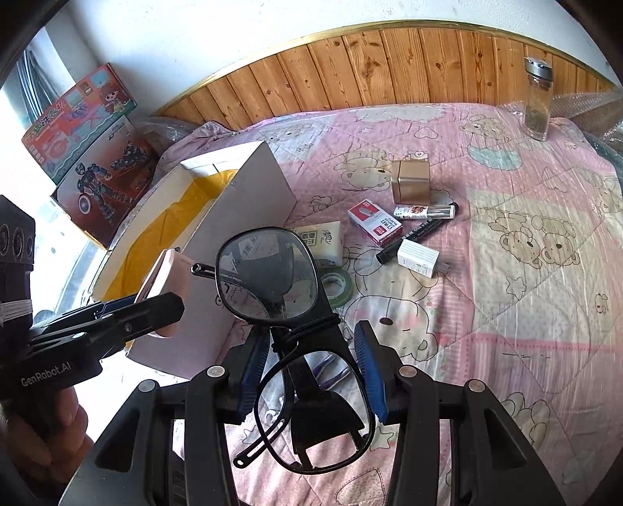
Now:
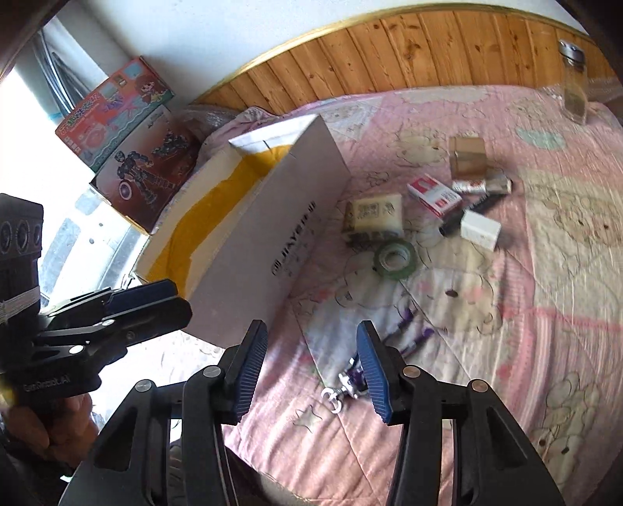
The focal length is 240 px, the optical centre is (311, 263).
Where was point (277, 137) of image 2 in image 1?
[225, 161]
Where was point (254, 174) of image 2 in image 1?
[205, 195]
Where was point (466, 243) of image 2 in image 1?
[404, 270]
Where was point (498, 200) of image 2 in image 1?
[441, 225]
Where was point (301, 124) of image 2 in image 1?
[247, 150]
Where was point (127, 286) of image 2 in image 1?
[87, 302]
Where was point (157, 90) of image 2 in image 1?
[121, 99]
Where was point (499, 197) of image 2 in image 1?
[442, 222]
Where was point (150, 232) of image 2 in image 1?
[108, 247]
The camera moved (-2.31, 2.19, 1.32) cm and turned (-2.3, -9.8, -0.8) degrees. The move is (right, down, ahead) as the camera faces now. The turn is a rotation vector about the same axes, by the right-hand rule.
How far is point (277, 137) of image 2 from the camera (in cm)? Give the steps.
Same point in image 1: (225, 161)
Lens distortion: too large to triangulate
Depth ≈ 35.0 cm
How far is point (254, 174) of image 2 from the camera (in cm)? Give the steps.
Same point in image 1: (205, 195)
Lens distortion: too large to triangulate
Depth ≈ 47.2 cm
